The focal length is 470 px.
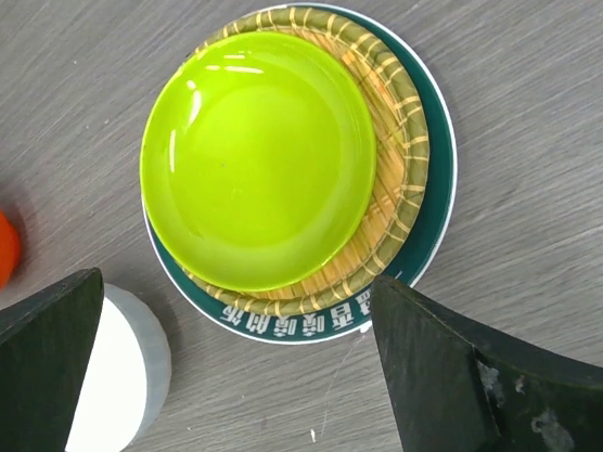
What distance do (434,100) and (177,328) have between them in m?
0.234

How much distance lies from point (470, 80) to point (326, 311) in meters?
0.151

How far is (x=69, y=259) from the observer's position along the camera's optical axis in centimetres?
38.2

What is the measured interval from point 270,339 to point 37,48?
33.3cm

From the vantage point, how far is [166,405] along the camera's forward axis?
34.8 cm

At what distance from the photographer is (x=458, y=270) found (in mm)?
274

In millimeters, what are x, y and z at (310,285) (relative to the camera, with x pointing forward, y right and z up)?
(272, 4, -34)

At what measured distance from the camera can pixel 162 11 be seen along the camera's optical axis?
34.2 cm

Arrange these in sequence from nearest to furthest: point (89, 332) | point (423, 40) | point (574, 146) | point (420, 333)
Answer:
point (420, 333), point (89, 332), point (574, 146), point (423, 40)

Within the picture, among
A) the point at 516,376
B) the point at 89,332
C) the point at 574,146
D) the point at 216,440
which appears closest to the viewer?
the point at 516,376

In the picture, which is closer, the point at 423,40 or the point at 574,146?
the point at 574,146

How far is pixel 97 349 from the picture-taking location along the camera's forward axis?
0.969ft

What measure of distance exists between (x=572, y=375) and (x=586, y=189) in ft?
0.685

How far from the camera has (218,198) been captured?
0.951 ft

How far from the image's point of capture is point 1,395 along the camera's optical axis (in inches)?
3.22

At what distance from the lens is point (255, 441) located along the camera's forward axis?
1.055ft

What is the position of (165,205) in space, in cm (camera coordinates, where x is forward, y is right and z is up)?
(29.4, -8.8, 1.3)

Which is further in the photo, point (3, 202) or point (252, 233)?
point (3, 202)

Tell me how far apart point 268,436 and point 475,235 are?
0.188 metres

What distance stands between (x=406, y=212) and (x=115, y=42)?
26.9 centimetres

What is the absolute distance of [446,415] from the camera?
9.8 centimetres

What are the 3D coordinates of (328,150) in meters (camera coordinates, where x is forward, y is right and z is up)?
(0.266, 0.014, 0.042)

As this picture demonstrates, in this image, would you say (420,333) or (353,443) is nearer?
(420,333)
